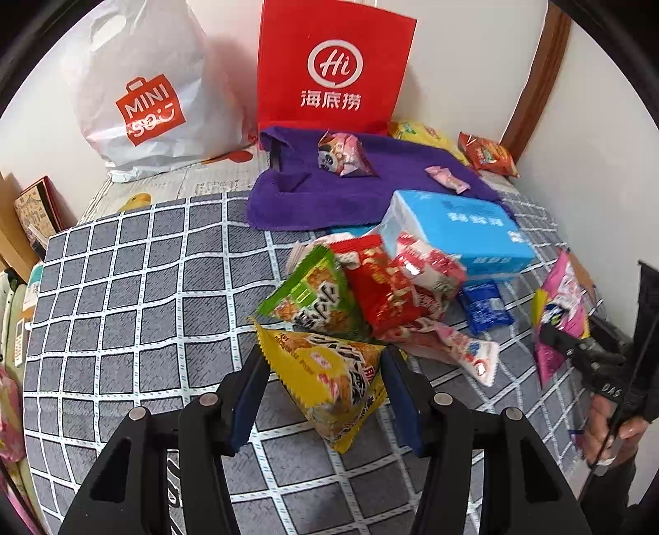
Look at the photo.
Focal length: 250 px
Toward the white plastic bag seen at (154, 106): must the red snack packet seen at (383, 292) shift left or right in the frame?
left
Determine if the blue tissue pack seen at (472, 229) sits right or left of the red paper bag seen at (314, 73) in the picture.
right
The direction from the yellow chip bag seen at (333, 377) to the red paper bag seen at (314, 73) in the image: down or up?
up
On the screen, to get to the red snack packet, which vertical direction does the white plastic bag seen at (154, 106) need to take?
down
To get the white plastic bag seen at (154, 106) over to the yellow chip bag seen at (333, 377), would it have to go right or left in the image?
right
Is the red snack packet supposed to come closer to the camera or go farther from the camera to get to the red paper bag seen at (314, 73)?
farther
to bring the white plastic bag seen at (154, 106) to the yellow chip bag seen at (333, 377), closer to camera or farther from camera?
closer
